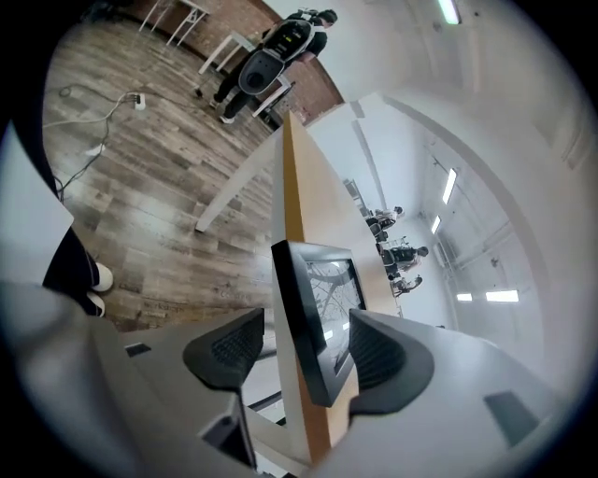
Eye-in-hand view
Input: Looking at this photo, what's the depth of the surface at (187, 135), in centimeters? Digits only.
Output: 74.0
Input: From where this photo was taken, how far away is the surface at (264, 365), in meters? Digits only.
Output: 0.628
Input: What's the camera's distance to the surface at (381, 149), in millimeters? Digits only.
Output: 2922
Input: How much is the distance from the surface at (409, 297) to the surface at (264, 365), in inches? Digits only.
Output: 240.2
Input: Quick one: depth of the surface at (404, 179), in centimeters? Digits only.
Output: 371.9
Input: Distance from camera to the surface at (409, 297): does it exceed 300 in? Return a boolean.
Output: false
